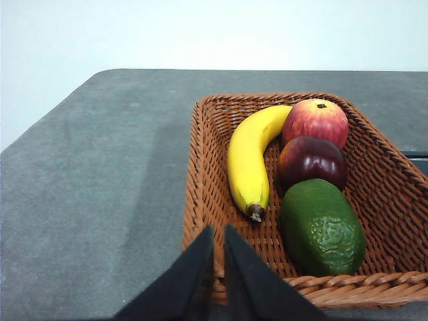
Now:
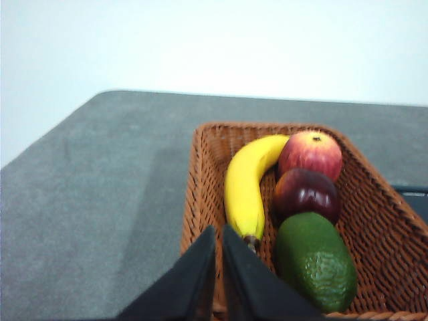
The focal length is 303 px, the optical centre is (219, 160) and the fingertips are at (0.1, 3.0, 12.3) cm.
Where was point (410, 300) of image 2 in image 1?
[420, 262]
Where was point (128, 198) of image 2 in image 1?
[131, 174]
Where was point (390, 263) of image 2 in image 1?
[399, 227]
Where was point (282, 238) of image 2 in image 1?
[287, 205]
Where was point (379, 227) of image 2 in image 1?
[387, 191]
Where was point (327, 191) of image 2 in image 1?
[333, 158]
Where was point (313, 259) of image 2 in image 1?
[320, 223]
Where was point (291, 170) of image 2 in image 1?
[295, 139]
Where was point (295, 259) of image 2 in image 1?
[301, 224]
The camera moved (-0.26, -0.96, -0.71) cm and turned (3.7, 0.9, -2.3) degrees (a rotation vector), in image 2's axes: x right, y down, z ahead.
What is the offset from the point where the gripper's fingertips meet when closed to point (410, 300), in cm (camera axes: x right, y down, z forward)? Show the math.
Match in image 1: (420, 262)
Lens distortion: small
Without the rotation = (420, 262) rotated by (-3.7, -0.9, 2.3) degrees = (413, 291)
Parallax in y = 291 − 300 = -9 px, too small to triangulate
Depth by eye ≈ 22.7 cm
Right of the camera = (x − centre x) × depth / focal length = (410 − 219) × 22.7 / 303 = 14.3 cm
Down from the camera = (y − centre y) × depth / focal length = (300 − 160) × 22.7 / 303 = 10.5 cm
From the fingertips = (right, down, depth) − fingertips = (14.3, 10.5, 22.7) − (0.1, 3.0, 12.3) = (14.2, 7.5, 10.4) cm
If I closed now, would that point be between the fingertips? no
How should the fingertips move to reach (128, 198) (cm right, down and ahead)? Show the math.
Match in image 1: (131, 174)
Lens distortion: small
Without the rotation = (131, 174) rotated by (-3.7, -0.9, 2.3) degrees = (124, 190)
Parallax in y = 190 − 198 = -8 px, too small to triangulate
Depth by eye ≈ 36.3 cm
Right of the camera = (x − centre x) × depth / focal length = (128 − 219) × 36.3 / 303 = -10.9 cm
Down from the camera = (y − centre y) × depth / focal length = (198 − 160) × 36.3 / 303 = 4.6 cm
From the fingertips = (right, down, depth) − fingertips = (-10.9, 4.6, 36.3) − (0.1, 3.0, 12.3) = (-11.0, 1.6, 24.0) cm
If I closed now, would that point be between the fingertips? no
